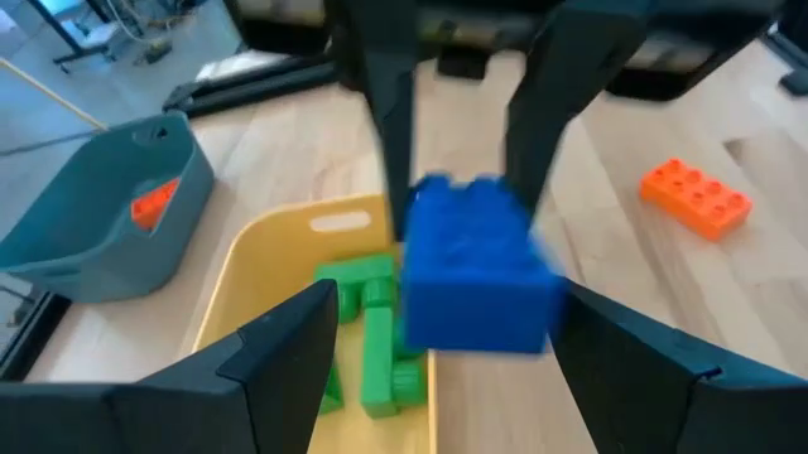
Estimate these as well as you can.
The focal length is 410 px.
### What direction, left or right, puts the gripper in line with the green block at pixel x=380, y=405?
Left

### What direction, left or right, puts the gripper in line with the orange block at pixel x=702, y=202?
Right

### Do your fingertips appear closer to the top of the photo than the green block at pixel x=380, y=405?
Yes

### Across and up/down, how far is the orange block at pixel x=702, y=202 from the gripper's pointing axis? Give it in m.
Right: 0.199m / down: 0.024m

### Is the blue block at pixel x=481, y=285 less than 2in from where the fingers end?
Yes

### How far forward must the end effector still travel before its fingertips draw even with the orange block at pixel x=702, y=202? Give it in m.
0.182m

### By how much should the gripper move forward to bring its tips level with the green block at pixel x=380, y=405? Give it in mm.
101mm

